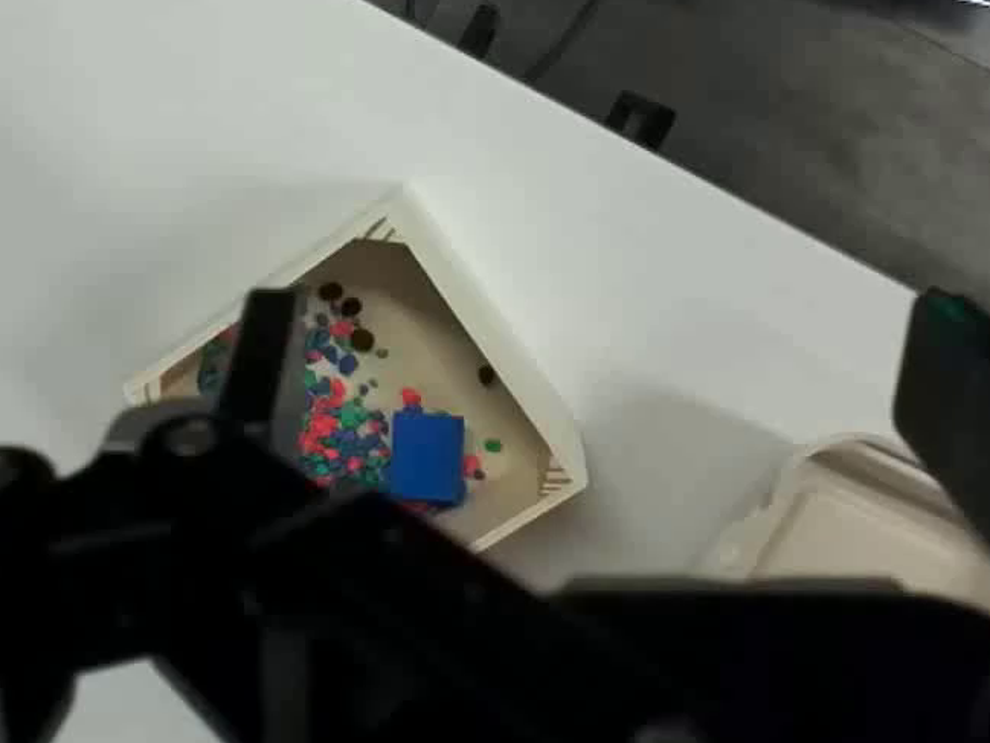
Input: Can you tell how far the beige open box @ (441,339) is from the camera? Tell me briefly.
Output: Approximately 48.9 cm.
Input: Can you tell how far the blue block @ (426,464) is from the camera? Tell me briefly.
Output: Estimated at 48.2 cm.
